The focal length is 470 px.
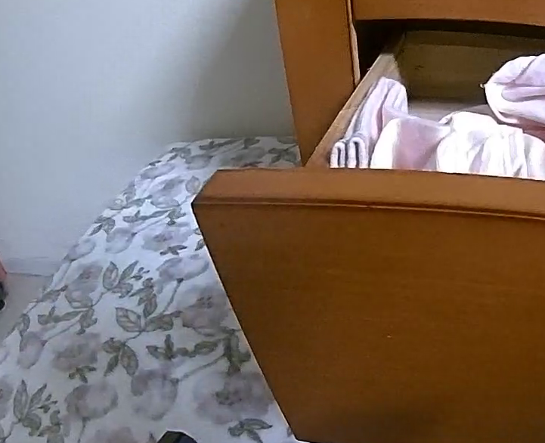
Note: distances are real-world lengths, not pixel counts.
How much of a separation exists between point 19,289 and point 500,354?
1.641 metres

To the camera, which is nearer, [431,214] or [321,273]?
[431,214]

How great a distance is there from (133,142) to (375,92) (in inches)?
31.88

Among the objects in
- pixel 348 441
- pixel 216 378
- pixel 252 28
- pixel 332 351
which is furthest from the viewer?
pixel 252 28

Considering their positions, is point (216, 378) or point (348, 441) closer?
point (348, 441)

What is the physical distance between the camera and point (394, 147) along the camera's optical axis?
196 mm

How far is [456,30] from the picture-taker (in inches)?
13.99

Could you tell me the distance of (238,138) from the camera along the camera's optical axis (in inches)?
32.05

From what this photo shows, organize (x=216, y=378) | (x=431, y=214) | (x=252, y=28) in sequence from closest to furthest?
(x=431, y=214)
(x=216, y=378)
(x=252, y=28)

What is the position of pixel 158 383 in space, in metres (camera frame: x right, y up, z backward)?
(-0.117, -0.150, -0.425)

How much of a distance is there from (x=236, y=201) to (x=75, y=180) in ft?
3.601

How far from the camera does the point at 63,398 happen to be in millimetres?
439

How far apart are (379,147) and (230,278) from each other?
0.090 meters

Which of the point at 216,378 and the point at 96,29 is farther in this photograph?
the point at 96,29

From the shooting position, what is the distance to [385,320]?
0.140 metres

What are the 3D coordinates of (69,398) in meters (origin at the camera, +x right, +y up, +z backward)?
(-0.226, -0.172, -0.438)

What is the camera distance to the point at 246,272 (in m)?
0.148

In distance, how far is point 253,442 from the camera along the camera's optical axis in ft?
1.149

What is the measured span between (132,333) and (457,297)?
433 mm

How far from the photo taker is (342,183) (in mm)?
124

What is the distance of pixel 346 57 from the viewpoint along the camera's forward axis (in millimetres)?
289

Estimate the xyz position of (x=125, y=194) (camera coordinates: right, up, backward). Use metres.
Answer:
(-0.248, 0.051, -0.755)

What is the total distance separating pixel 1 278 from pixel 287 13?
1.597m
